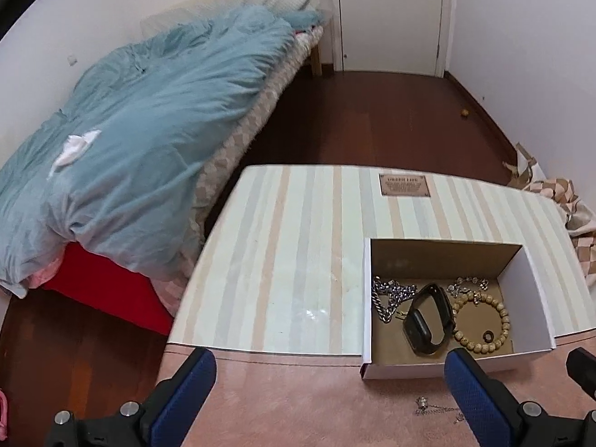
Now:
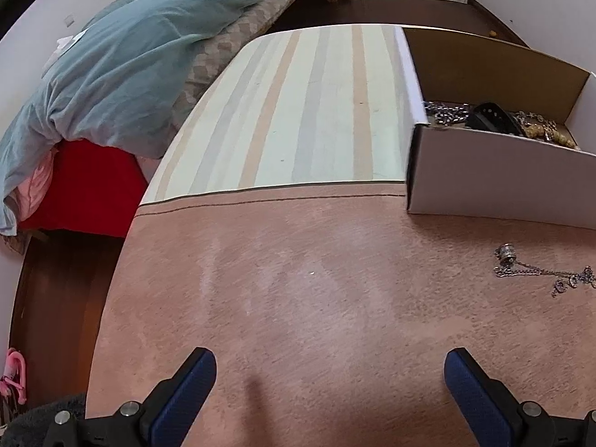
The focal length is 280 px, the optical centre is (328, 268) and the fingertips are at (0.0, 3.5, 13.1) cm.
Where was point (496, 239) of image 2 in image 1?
[418, 392]
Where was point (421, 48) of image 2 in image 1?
[380, 250]
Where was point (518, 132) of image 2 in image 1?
[448, 311]
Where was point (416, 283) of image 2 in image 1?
[365, 421]
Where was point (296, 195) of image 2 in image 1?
[291, 362]
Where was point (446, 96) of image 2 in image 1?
[400, 276]
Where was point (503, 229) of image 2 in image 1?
[424, 385]
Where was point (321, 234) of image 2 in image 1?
[307, 391]
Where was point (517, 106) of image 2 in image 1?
[457, 274]
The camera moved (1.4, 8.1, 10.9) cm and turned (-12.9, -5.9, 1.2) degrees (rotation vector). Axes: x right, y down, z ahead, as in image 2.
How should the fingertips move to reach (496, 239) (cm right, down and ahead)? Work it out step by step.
Match in image 1: (418, 392)
Lens distortion: too large to triangulate
Estimated depth ≈ 14.6 cm
Right of the camera ≈ 10.1 cm
Down from the camera ≈ -1.7 cm
From the fingertips = (right, down, depth) − fingertips = (10.1, -1.7, 14.6) − (0.0, 3.5, 13.1) = (10.1, -5.2, 1.5) cm
If I closed now, would that point be between the fingertips? no
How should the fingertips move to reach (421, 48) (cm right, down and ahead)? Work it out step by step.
Match in image 1: (380, 250)
Lens distortion: too large to triangulate
Estimated depth ≈ 14.7 cm
Right of the camera ≈ 6.7 cm
Down from the camera ≈ -15.9 cm
From the fingertips = (right, down, depth) − fingertips = (6.7, -15.9, 14.7) − (0.0, 3.5, 13.1) = (6.7, -19.4, 1.6) cm
If I closed now, would that point be between the fingertips? no
